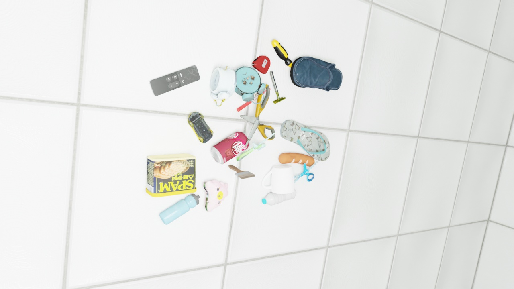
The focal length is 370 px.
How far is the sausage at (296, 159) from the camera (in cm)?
133.1
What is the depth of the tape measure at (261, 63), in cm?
117.9
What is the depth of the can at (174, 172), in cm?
105.0
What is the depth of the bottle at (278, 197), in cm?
131.5
